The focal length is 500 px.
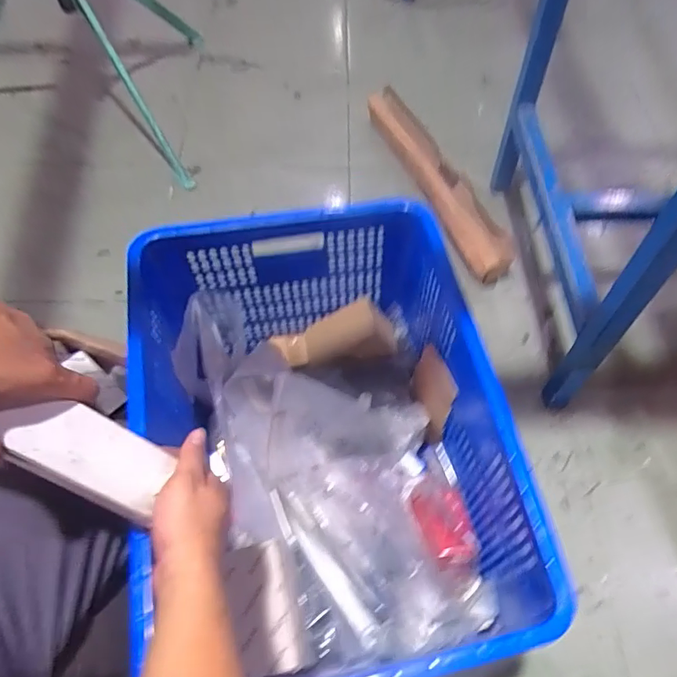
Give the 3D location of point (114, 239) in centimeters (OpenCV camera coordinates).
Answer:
(-62.3, -25.2, 157.7)

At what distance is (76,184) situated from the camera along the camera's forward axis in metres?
1.54

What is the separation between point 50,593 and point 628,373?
0.99 meters

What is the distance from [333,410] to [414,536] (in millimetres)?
222

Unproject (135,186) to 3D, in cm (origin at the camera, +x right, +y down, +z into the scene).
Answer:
(-52.6, -37.4, 149.4)

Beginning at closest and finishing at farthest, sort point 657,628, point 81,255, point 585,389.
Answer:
1. point 657,628
2. point 585,389
3. point 81,255

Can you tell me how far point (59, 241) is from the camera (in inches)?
64.84

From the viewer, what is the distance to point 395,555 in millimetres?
598

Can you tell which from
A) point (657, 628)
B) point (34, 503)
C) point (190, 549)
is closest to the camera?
point (190, 549)

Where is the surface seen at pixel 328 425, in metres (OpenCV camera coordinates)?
(-0.010, 0.139, 0.740)

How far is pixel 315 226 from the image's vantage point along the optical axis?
765mm

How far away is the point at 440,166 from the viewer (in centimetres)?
129.3

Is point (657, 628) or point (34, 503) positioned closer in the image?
point (34, 503)

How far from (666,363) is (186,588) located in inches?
40.38

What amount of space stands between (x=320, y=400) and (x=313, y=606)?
0.945ft

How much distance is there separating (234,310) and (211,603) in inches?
23.20

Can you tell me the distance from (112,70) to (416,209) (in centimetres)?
110.3

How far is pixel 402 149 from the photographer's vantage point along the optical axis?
134.2 cm

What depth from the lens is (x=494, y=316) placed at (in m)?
1.04

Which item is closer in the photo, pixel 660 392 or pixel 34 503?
pixel 34 503

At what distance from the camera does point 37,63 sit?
1.55m

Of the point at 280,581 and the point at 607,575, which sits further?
the point at 607,575

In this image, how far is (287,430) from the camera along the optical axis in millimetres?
730
